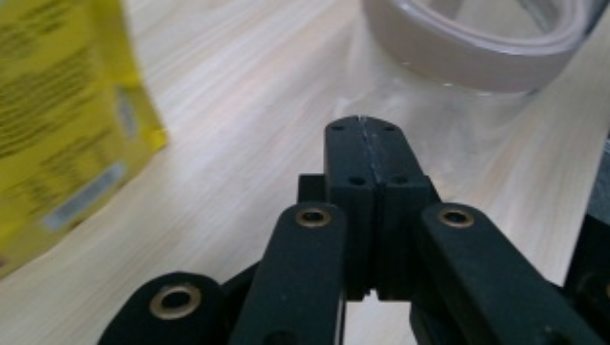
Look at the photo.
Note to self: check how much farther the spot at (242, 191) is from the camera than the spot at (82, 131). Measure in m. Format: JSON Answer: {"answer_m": 0.053}
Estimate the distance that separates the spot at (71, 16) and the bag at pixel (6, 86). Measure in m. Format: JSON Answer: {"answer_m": 0.025}
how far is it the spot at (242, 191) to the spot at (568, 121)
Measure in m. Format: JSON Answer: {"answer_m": 0.196}
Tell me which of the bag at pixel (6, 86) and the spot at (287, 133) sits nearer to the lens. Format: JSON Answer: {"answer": "bag at pixel (6, 86)"}
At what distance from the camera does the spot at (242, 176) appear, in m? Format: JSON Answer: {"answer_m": 0.200}
